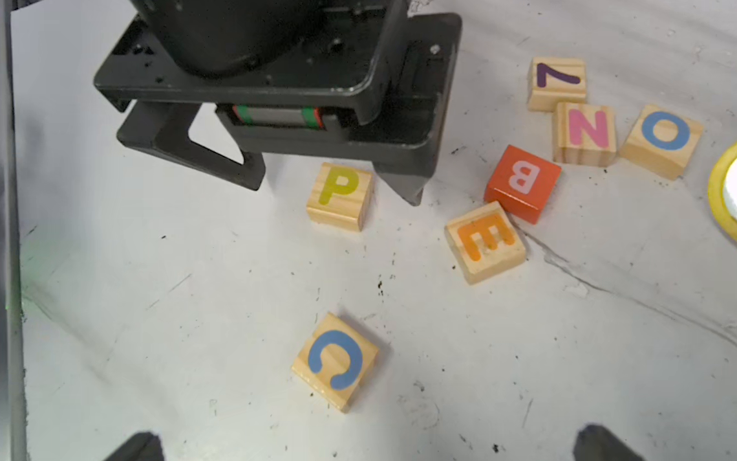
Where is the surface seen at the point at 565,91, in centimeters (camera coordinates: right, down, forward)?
(11.4, -7.5, 25.0)

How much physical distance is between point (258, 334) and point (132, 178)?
13.2cm

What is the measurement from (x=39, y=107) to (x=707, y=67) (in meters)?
0.45

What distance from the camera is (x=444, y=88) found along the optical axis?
0.14 metres

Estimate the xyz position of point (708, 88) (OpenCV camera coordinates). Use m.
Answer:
(0.203, -0.080, 0.259)

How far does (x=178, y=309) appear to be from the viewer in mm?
232

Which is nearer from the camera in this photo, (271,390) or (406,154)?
(406,154)

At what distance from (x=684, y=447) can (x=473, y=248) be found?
0.370 feet

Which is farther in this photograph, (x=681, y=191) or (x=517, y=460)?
(x=681, y=191)

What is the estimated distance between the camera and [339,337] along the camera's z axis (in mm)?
203

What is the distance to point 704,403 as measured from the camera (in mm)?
192

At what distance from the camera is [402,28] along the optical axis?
13.7 centimetres

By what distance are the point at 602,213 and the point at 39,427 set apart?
300mm

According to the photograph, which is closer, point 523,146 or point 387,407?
point 387,407

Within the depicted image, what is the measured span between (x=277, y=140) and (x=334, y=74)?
0.104 feet

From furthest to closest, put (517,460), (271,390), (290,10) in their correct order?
(271,390) > (517,460) > (290,10)

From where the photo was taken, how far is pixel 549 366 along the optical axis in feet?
0.67

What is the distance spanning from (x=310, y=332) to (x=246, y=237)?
0.07 meters

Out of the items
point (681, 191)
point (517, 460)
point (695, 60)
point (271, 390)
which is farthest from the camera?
point (695, 60)

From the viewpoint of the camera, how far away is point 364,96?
0.12 metres

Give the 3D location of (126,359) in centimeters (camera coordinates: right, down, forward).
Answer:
(-12.3, 6.0, 22.3)

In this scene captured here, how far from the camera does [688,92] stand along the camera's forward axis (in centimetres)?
25.9

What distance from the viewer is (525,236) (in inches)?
9.08
